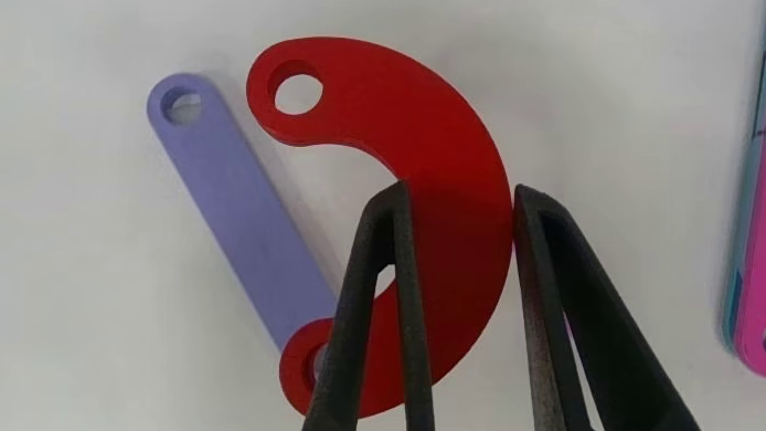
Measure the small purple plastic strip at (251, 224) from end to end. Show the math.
Real size ≈ 7.2 cm
Edges: (167, 76), (307, 323)
Apparent size = sqrt((307 - 167)^2 + (323 - 76)^2) = 284 px
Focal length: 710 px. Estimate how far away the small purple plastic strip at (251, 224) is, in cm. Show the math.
Distance from the camera = focal length * real size / apparent size = 710 * 7.2 / 284 = 18.0 cm
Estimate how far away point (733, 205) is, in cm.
18.8
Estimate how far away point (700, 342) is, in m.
0.186
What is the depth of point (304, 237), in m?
0.184
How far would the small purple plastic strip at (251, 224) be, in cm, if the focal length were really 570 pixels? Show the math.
Distance from the camera = focal length * real size / apparent size = 570 * 7.2 / 284 = 14.5 cm
